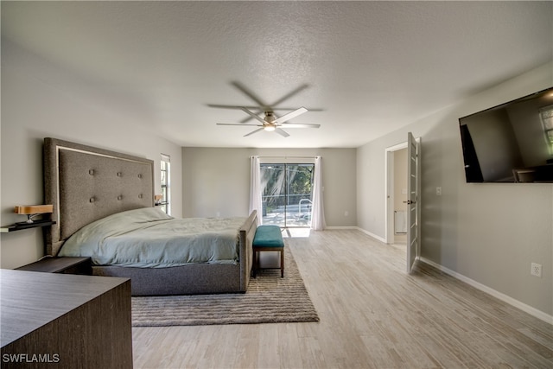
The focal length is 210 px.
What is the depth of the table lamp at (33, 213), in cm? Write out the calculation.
Opposite edges: (14, 212), (53, 211)
Actual size ~ 34.6 cm
Size in pixels = sqrt((53 - 14)**2 + (212 - 211)**2) = 39 px
Depth = focal length * actual size / size in pixels = 210 * 34.6 / 39 = 186.3 cm
